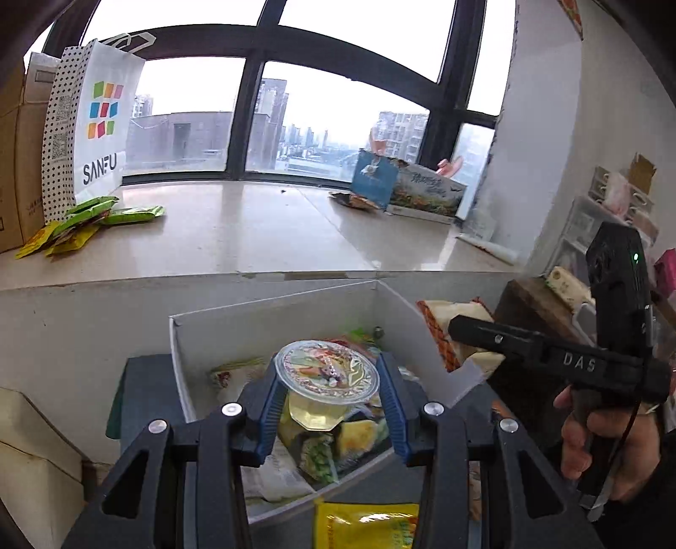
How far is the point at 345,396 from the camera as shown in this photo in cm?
11.1

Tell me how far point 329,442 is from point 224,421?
201mm

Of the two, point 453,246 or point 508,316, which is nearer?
point 453,246

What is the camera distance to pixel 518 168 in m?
0.574

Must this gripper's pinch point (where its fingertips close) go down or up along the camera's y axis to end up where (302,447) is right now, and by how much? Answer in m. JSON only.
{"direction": "down", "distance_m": 0.122}

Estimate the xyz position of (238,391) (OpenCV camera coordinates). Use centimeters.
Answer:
(-10.4, 10.8, 25.6)

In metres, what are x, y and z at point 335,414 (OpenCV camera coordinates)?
(0.001, 0.056, 0.110)

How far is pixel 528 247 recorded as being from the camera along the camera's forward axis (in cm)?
59.1

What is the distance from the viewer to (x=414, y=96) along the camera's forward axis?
28.14 inches

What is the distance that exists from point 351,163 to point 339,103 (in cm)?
22.9

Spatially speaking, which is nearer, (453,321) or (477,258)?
(453,321)

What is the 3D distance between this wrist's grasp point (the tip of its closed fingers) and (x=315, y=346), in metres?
0.011

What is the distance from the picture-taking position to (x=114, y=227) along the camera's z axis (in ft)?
1.054

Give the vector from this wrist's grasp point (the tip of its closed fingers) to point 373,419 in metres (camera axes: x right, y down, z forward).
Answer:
(0.042, 0.098, 0.117)

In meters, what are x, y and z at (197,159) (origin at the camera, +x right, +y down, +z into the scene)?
(-0.417, -0.410, 0.644)

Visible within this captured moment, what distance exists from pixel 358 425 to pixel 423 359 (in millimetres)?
136

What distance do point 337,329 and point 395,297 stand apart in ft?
0.315

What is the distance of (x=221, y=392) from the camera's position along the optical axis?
0.856 ft

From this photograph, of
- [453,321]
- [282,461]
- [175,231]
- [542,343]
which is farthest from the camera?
[175,231]

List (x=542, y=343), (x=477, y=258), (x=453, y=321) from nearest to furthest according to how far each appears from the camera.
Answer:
(x=542, y=343)
(x=453, y=321)
(x=477, y=258)

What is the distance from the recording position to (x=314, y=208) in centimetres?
58.3

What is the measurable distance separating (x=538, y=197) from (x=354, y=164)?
0.632m

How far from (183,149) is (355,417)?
0.823m

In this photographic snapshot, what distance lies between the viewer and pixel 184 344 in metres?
0.248

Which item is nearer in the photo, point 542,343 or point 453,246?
point 542,343

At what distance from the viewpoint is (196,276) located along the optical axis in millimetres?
274

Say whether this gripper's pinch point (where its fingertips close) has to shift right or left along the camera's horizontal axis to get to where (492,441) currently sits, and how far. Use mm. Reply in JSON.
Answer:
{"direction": "right", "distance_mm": 52}
